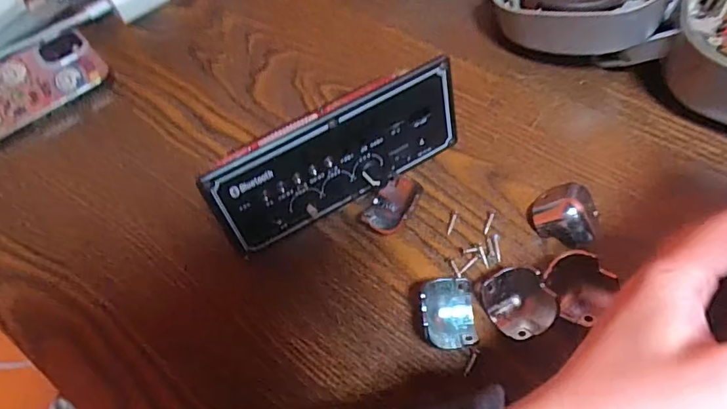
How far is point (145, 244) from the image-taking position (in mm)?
298

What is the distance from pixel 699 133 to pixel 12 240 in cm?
42.2

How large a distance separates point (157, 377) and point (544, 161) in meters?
0.25

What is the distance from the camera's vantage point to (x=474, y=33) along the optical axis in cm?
37.4

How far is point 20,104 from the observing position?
339mm

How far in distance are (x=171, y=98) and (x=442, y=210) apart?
0.20 m

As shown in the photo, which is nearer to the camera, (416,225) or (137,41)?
(416,225)

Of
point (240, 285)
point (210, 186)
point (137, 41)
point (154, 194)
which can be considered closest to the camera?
point (210, 186)

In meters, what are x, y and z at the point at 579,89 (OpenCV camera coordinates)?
(0.145, -0.077, 0.345)

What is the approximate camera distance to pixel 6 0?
363mm

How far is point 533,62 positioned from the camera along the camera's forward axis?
0.36 m

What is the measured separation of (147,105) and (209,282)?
0.478 ft

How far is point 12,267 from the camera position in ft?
0.96

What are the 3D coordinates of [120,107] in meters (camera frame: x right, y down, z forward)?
(-0.167, -0.066, 0.352)

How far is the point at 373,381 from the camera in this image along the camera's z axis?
0.849ft

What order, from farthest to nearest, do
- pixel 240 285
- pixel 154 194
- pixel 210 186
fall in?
pixel 154 194
pixel 240 285
pixel 210 186

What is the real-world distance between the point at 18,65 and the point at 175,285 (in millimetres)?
205

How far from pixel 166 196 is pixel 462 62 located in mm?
219

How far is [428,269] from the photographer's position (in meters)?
0.29

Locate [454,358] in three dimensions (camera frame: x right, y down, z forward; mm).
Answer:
(46, 79, 262)

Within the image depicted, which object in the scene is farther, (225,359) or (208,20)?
(208,20)

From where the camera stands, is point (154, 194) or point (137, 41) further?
point (137, 41)

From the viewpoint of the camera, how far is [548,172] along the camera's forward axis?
0.32 metres
